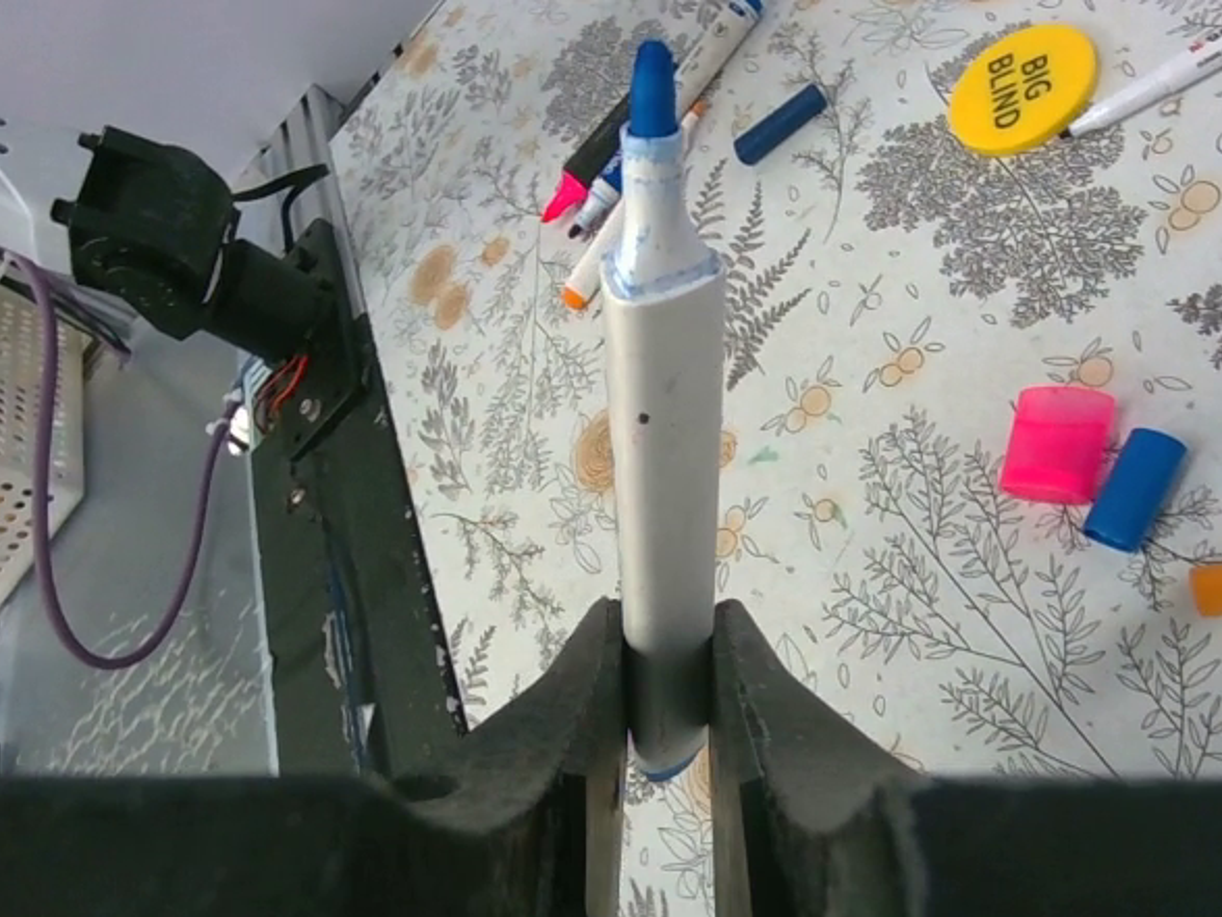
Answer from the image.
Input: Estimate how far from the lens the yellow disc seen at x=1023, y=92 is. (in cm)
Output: 31 cm
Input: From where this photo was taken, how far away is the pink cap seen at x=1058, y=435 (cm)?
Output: 25 cm
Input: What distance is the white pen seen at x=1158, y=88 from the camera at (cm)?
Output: 28 cm
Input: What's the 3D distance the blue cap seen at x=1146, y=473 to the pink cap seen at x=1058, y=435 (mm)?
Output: 25 mm
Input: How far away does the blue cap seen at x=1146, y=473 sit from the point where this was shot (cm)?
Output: 23 cm
